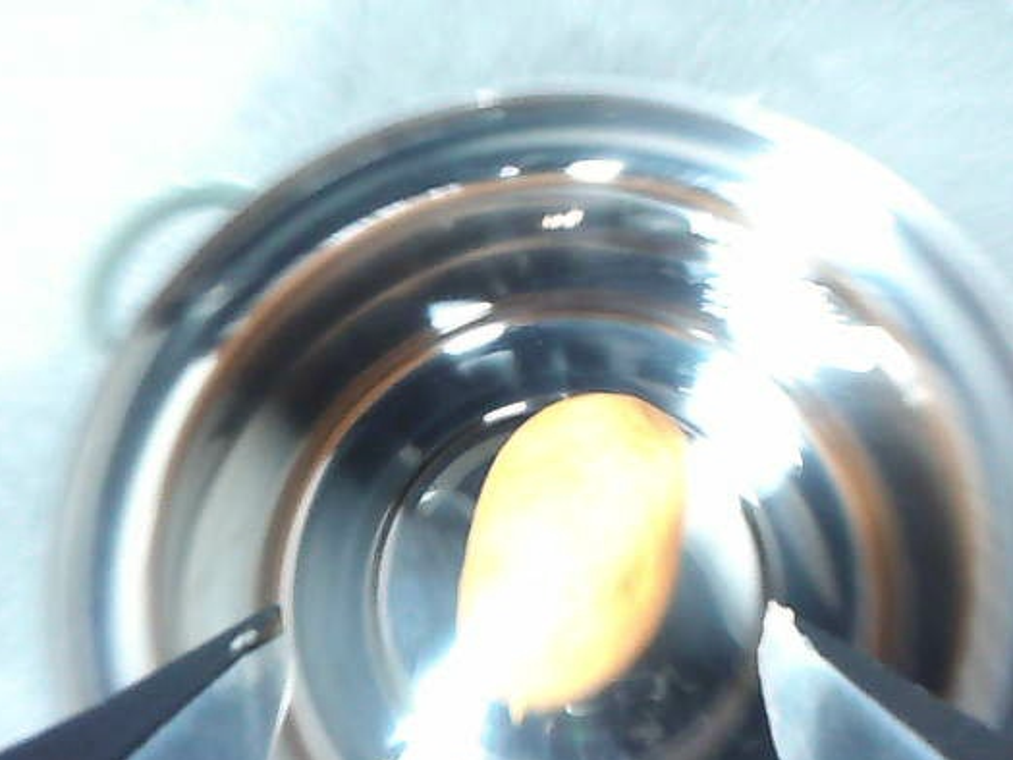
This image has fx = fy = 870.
* **range to the potato near <574, 550> (centimetres):** 22.3
* **grip width for the potato near <574, 550> (centimetres):** 5.8
* **the potato near <574, 550> maximum length (centimetres):** 8.9
